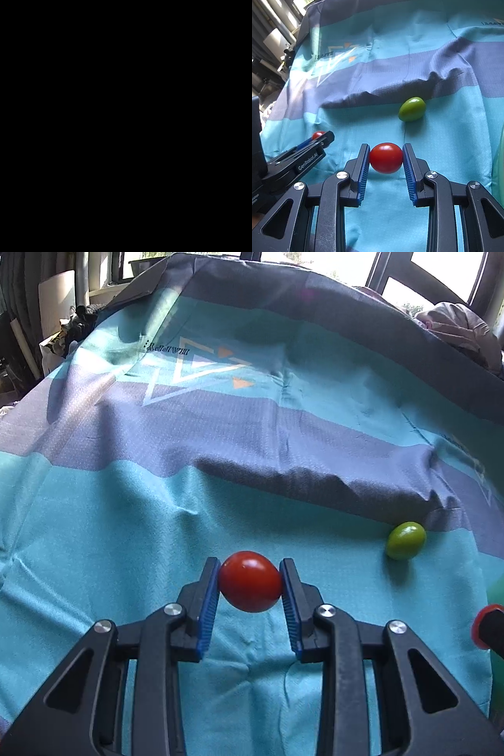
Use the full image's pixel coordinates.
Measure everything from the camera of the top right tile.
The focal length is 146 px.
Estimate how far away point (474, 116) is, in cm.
16.2
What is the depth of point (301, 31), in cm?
51.6
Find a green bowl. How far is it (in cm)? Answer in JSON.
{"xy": [502, 137], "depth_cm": 9.3}
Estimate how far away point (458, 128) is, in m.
0.182
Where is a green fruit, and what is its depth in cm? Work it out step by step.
Pixel: (412, 109)
Edges: (398, 116), (425, 103)
Apparent size = √((425 − 398)² + (116 − 103)²) = 30 px
Real size ≈ 4.6 cm
Distance = focal length × real size / apparent size = 146 × 4.6 / 30 = 22.4 cm
